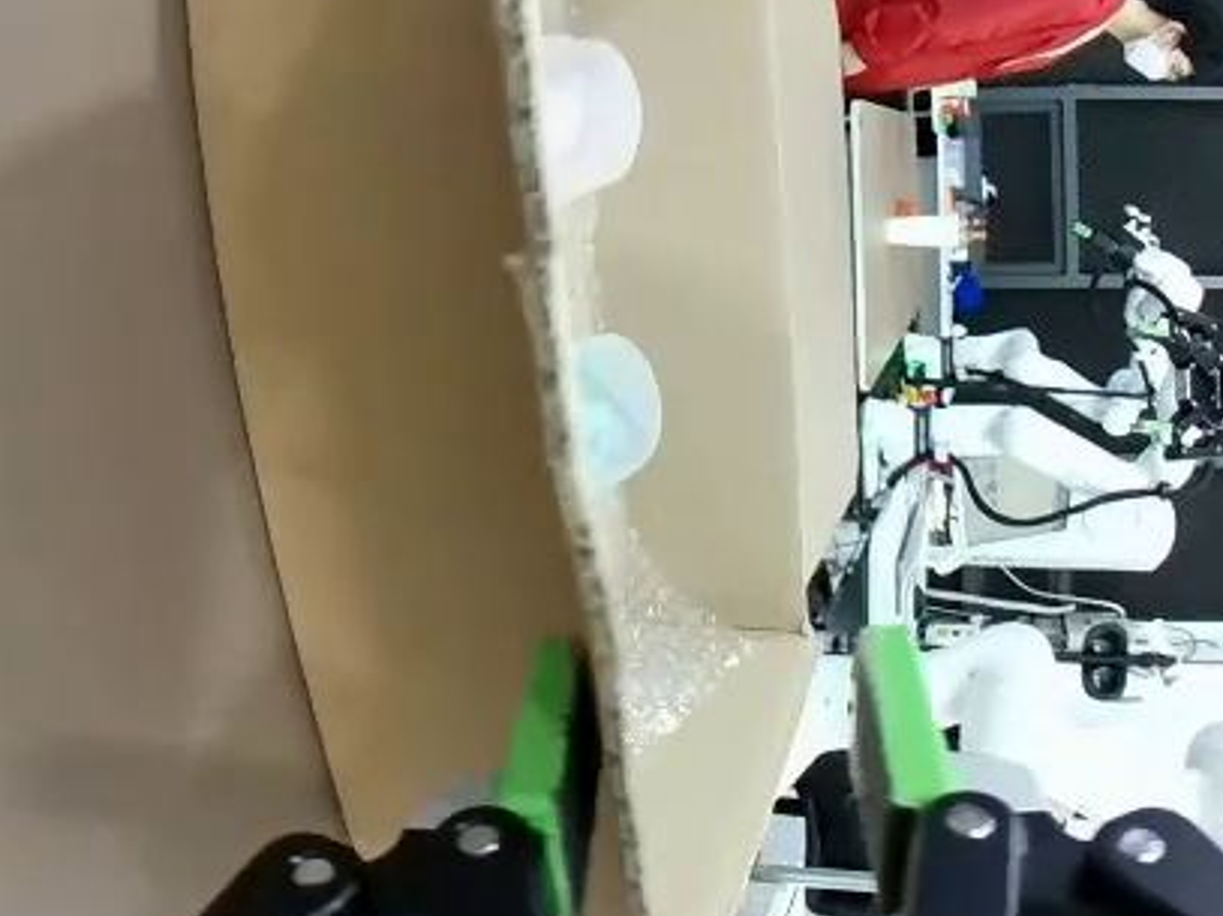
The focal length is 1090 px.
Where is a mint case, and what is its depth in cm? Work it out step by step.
Position in the image: (614, 412)
Opposite edges: (606, 333), (627, 479)
Size in the image = sqrt((627 - 606)^2 + (479 - 333)^2) = 148 px
Physical size ≈ 6.1 cm
Distance = focal length * physical size / size in the image = 1090 * 6.1 / 148 = 44.9 cm
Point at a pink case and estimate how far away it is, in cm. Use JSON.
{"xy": [590, 118], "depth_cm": 41.1}
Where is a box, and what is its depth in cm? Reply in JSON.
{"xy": [359, 205], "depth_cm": 24.1}
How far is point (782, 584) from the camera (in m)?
0.51
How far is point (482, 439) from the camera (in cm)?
24.6
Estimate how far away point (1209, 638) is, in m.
5.07
